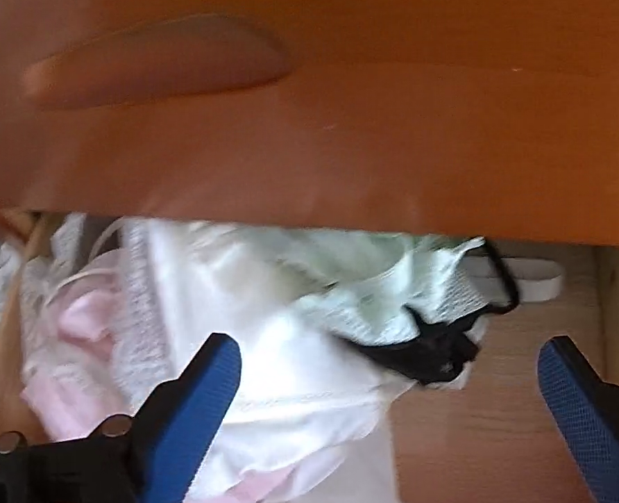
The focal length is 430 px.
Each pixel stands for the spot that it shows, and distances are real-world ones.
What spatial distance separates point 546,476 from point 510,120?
0.180m

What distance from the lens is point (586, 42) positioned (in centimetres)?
5.9

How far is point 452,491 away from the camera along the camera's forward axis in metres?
0.178

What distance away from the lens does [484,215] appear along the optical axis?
0.114 meters

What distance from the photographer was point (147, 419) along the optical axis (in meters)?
0.079

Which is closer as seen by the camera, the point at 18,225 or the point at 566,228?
the point at 566,228

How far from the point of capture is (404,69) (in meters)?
0.078

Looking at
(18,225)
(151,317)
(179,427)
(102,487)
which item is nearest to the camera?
(102,487)

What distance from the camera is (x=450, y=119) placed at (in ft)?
0.284

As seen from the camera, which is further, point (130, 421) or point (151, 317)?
point (151, 317)

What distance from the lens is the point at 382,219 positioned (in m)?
0.129

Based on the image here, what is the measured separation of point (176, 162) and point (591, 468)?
5.41 inches

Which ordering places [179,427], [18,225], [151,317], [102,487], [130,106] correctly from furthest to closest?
[18,225] > [151,317] > [130,106] > [179,427] > [102,487]

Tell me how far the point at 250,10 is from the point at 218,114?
0.034m

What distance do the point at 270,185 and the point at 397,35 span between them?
0.065 m

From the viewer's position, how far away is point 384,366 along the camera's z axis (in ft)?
0.587

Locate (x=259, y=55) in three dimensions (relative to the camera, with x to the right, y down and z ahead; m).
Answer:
(-0.012, -0.041, 0.084)

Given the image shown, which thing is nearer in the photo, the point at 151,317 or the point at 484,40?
the point at 484,40

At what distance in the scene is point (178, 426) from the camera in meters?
0.080

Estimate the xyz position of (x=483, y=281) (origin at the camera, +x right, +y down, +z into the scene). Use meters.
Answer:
(0.093, 0.017, 0.218)

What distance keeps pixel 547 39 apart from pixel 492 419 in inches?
7.25

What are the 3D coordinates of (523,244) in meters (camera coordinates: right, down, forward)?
(0.123, -0.003, 0.225)

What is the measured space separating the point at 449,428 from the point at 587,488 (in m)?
0.082
